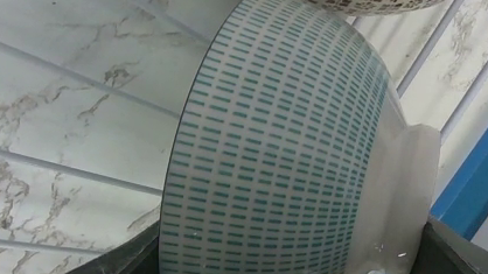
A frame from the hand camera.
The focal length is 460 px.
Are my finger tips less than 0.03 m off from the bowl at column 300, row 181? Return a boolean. False
